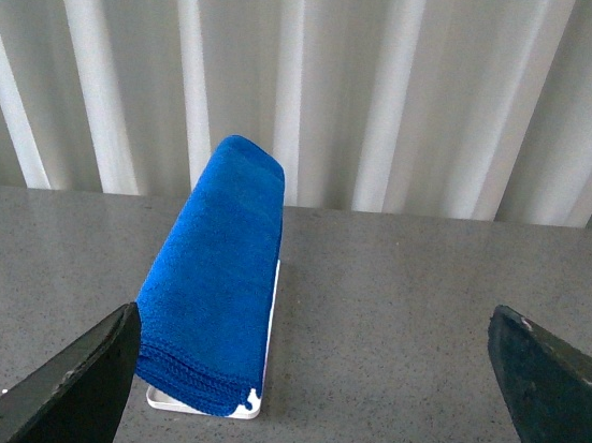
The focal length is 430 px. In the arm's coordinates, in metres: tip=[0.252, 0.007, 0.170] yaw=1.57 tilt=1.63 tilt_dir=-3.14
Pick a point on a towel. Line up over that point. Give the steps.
Towel: at (213, 274)
Spot straight below the gripper: below the image
Error right in the image ≈ -0.050 m
Error up in the image ≈ 0.199 m
Image right, in the arm's axes = (cos(yaw), sin(yaw)) = (cos(1.57), sin(1.57)) = (0.001, 1.000)
Image up, in the arm's axes = (-sin(yaw), cos(yaw)) = (-1.000, 0.001)
Move = error right × image right + error up × image up = -0.050 × (0.001, 1.000) + 0.199 × (-1.000, 0.001) = (-0.199, -0.050) m
Target = tip + move = (0.252, 0.007) + (-0.199, -0.050) = (0.053, -0.043) m
Distance to move = √((-0.199)² + (-0.050)²) = 0.205 m
Lined up before the move (within 0.02 m)? 0.205 ≥ 0.02, so no
